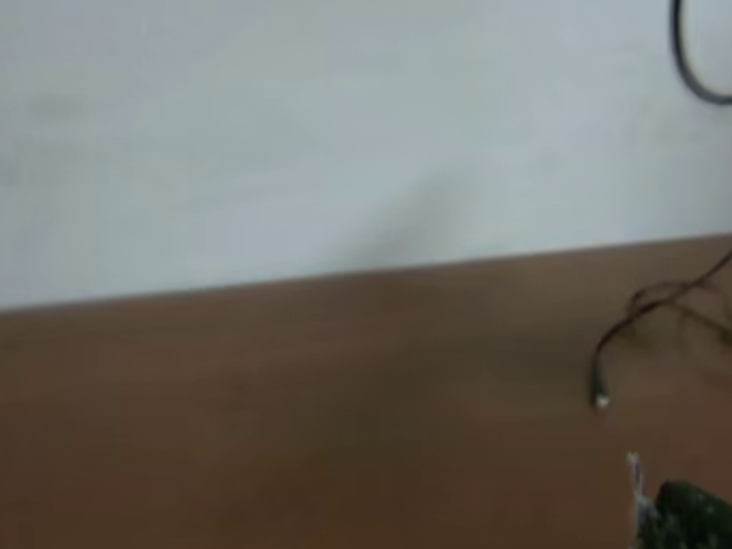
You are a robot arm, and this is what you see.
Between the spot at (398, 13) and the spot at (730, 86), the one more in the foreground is the spot at (398, 13).
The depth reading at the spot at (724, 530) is 8.3 centimetres.
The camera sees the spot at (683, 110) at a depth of 72.2 centimetres.
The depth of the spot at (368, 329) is 57.6 centimetres.
